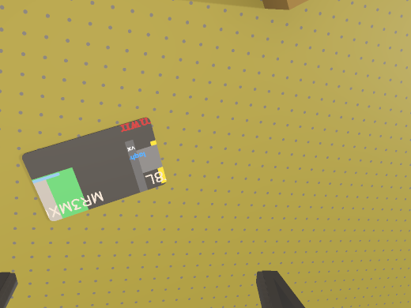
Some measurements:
In this photo, of the surface at (x=201, y=179) and the surface at (x=306, y=303), the more distant one is the surface at (x=306, y=303).
In camera coordinates, the card located at (x=95, y=168) has a depth of 25.0 centimeters.
distance from the surface at (x=298, y=173) to the surface at (x=107, y=206) is roughly 15.7 centimeters
